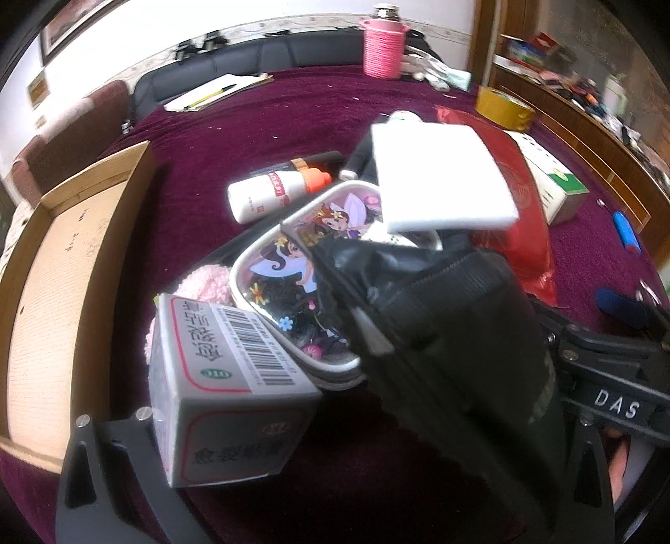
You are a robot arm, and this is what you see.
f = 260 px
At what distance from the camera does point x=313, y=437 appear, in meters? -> 0.095 meters from the camera.
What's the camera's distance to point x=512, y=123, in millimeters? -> It's about 300 millimeters away.
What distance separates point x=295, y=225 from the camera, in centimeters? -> Roughly 10.9 centimeters from the viewpoint.
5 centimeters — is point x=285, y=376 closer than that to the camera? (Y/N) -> N
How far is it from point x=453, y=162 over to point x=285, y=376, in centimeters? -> roughly 12.5 centimeters
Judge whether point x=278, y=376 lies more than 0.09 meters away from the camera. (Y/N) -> N
